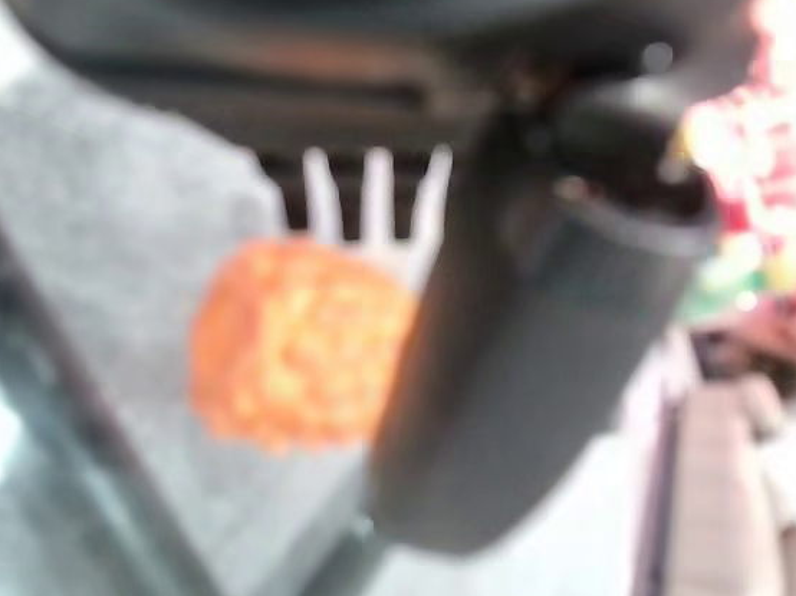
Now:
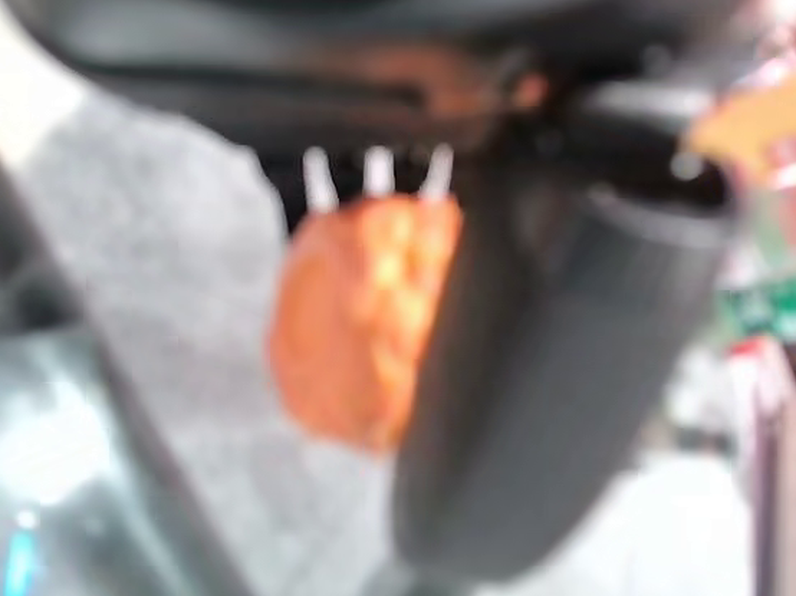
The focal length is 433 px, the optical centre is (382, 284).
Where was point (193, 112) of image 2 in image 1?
on the gripper
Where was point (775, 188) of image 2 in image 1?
hidden
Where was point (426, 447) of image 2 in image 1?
moved
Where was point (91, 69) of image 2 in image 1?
on the gripper
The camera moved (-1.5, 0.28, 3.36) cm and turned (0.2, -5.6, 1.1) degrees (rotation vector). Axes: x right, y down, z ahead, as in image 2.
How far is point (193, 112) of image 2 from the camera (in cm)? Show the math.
In image 1: it moves with the camera, so can't triangulate
Depth by eye: about 5.7 cm
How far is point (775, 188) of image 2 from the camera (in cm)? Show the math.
In image 1: hidden, so can't triangulate
Depth by eye: about 26.7 cm
